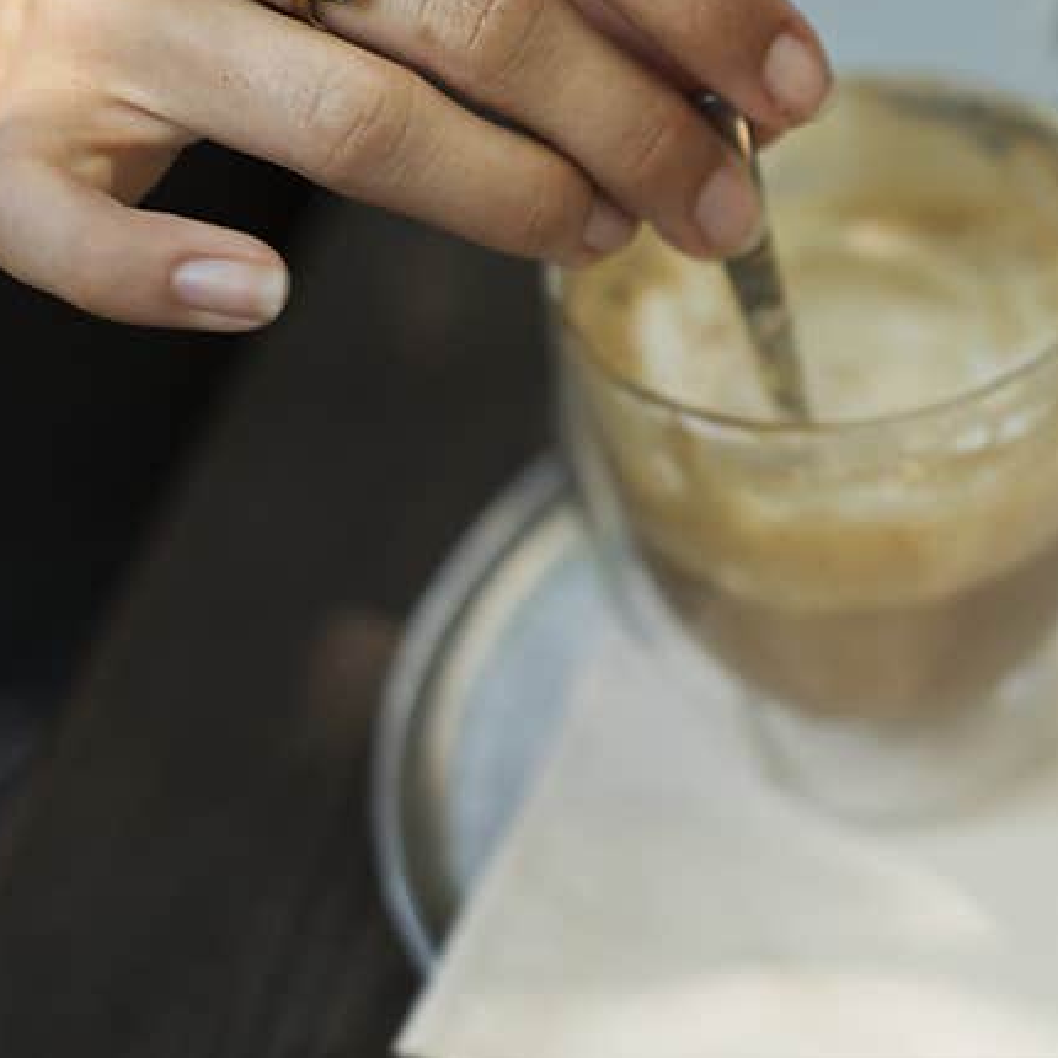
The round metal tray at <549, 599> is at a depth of 56.8 cm.
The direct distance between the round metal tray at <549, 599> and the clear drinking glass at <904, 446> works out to 11.8 cm.
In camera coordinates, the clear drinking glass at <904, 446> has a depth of 46.8 cm.
